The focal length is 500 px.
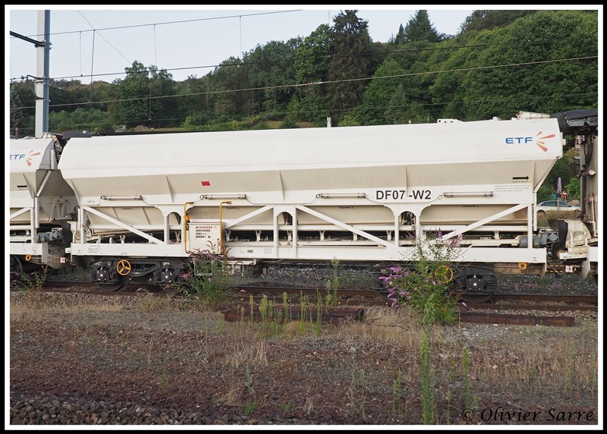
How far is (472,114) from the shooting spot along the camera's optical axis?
1684 inches

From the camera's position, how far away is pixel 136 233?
433 inches

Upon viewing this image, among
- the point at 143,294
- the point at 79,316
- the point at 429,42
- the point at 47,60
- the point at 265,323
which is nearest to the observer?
the point at 265,323

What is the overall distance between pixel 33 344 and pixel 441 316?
20.2 feet

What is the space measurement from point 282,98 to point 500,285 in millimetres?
44688

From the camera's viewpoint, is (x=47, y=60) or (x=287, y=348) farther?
(x=47, y=60)

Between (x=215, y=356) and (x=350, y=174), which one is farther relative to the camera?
(x=350, y=174)

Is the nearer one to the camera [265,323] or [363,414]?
[363,414]

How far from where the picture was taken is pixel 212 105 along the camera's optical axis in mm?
54906

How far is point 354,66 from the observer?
5162 cm

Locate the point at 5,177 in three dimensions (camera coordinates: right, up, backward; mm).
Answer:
(-3419, 449, -5758)

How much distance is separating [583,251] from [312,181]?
17.2 feet

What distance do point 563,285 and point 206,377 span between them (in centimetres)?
898

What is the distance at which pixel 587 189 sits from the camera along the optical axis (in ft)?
33.4

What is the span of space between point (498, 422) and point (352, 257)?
5.32 m

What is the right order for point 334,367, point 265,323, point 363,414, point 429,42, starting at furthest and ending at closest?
point 429,42 → point 265,323 → point 334,367 → point 363,414

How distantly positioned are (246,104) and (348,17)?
14.3 metres

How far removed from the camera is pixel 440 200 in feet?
30.7

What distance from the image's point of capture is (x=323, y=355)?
6.51m

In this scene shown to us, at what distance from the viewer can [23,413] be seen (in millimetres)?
4789

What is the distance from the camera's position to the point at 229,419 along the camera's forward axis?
4.66 metres

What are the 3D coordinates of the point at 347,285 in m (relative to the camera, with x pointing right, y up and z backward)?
(1.01, -1.60, -11.65)

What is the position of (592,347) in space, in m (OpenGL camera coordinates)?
(3.96, -1.79, -6.86)
